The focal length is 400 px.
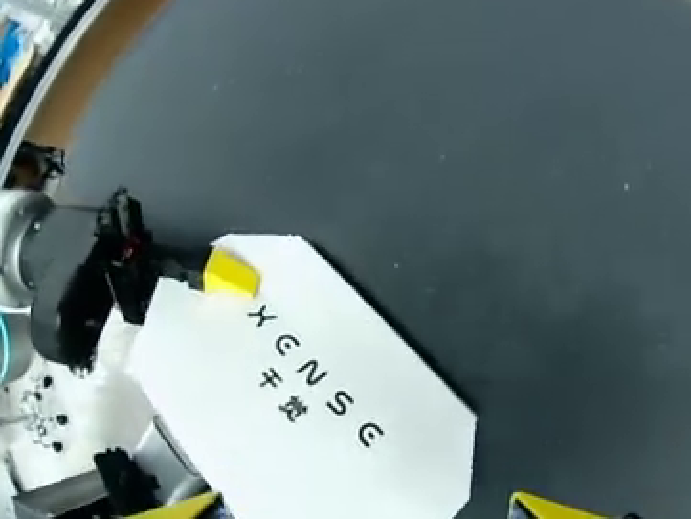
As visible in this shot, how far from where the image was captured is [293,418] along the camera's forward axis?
0.247 metres

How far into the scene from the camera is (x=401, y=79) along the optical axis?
351 mm

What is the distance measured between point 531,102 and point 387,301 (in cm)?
21.5

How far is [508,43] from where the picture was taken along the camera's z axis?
0.320 metres

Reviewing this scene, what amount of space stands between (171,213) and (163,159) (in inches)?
3.10

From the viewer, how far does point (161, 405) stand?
0.249m

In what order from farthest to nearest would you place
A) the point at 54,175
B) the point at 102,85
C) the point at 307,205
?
the point at 54,175
the point at 102,85
the point at 307,205

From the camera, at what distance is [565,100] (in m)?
0.293

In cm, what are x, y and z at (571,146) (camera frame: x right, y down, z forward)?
(18.1, -10.2, 28.6)

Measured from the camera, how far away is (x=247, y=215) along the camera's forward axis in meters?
0.385

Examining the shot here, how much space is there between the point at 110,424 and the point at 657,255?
199.9cm

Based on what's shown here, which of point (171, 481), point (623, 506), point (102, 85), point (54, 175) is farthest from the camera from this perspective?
point (54, 175)

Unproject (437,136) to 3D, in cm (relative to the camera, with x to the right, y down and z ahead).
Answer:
(7.6, -10.7, 32.8)

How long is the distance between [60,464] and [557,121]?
2.629 meters

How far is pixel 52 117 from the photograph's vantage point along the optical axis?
127.8cm

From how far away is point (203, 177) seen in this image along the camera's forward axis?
1.364 feet

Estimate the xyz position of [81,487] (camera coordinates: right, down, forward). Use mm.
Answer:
(-1089, 835, 1159)

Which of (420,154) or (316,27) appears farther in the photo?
(316,27)

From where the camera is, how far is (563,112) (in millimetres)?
293

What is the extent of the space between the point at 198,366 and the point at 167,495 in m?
0.967

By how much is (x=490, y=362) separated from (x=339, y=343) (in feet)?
0.380

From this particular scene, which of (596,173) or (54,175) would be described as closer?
(596,173)

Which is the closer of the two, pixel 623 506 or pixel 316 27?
pixel 623 506
